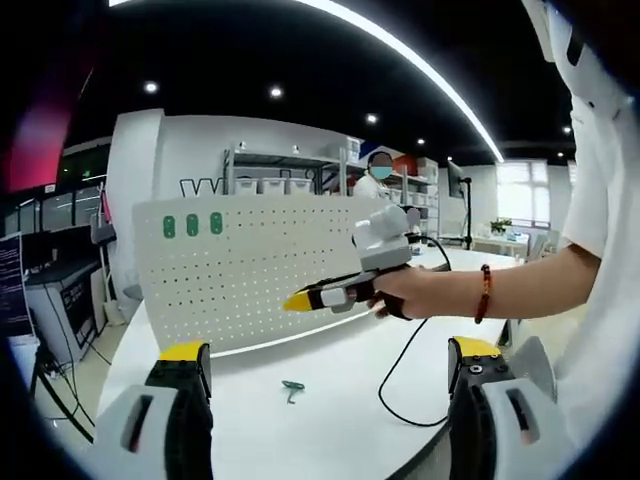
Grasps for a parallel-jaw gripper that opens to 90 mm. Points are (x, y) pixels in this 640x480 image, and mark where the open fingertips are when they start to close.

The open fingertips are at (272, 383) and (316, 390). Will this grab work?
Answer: Yes

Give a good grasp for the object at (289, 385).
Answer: [[277, 384], [310, 390]]

